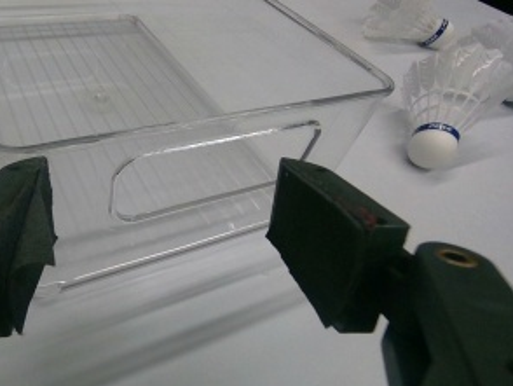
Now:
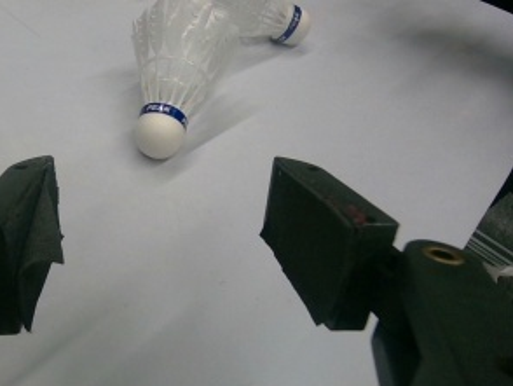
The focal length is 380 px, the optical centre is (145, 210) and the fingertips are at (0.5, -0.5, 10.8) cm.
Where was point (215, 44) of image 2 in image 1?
[497, 86]
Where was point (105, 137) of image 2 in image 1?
[376, 145]
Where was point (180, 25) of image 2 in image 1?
[471, 66]
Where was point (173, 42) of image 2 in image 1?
[461, 80]
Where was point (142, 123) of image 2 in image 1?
[420, 137]
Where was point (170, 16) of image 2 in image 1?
[461, 59]
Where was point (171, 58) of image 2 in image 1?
[456, 91]
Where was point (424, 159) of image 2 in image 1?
out of view
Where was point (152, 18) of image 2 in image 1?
[441, 60]
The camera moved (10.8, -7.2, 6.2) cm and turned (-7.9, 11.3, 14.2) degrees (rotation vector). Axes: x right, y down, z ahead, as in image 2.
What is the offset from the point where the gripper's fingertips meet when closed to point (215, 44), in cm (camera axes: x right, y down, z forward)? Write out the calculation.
Match in image 1: (497, 86)
Lens distortion: small
Corrected for the turn = (497, 86) rotated by (7.9, -11.3, -14.2) degrees = (354, -22)
Disparity in x = 354 - 215 = 139 px
Pixels from centre = 354 - 145 = 209 px
Depth = (focal length * move right - pixels from centre * move ahead) / disparity = (380 * 10.8 - 209 * 6.2) / 139 = (4104 - 1295.8) / 139 = 2808.2 / 139 = 20.2 cm
Right of the camera = (x - centre x) * depth / focal length = (215 - 145) * 20.2 / 380 = 3.7 cm
Down from the camera = (y - centre y) * depth / focal length = (44 - 210) * 20.2 / 380 = -8.8 cm
From the fingertips = (right, down, depth) - fingertips = (3.7, -8.8, 20.2) - (0.5, -0.5, 10.8) = (3.2, -8.3, 9.4) cm
Between the fingers? no
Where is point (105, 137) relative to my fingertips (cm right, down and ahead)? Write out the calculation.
Match in image 1: (376, 145)
Lens distortion: small
Corrected for the turn = (376, 145) rotated by (7.9, -11.3, -14.2) degrees = (264, 54)
Disparity in x = 264 - 105 = 159 px
Pixels from centre = 264 - 145 = 119 px
Depth = (focal length * move right - pixels from centre * move ahead) / disparity = (380 * 10.8 - 119 * 6.2) / 159 = (4104 - 737.8) / 159 = 3366.2 / 159 = 21.2 cm
Right of the camera = (x - centre x) * depth / focal length = (105 - 145) * 21.2 / 380 = -2.2 cm
Down from the camera = (y - centre y) * depth / focal length = (137 - 210) * 21.2 / 380 = -4.1 cm
From the fingertips = (right, down, depth) - fingertips = (-2.2, -4.1, 21.2) - (0.5, -0.5, 10.8) = (-2.7, -3.6, 10.4) cm
Between the fingers? no
